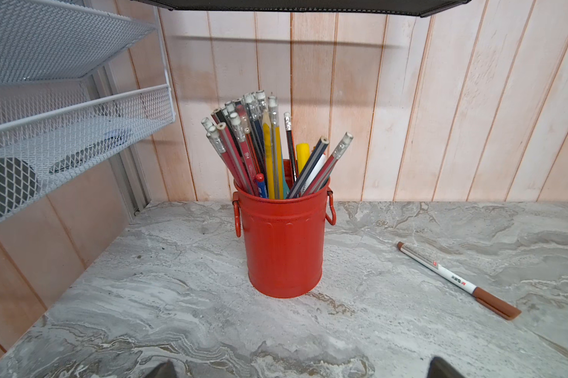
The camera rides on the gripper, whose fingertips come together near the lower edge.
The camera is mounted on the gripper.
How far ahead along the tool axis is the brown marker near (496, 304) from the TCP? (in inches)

5.5 in

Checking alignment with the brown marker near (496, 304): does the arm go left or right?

right

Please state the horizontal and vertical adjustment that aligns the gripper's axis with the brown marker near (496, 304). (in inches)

8.0 in right, 4.0 in down

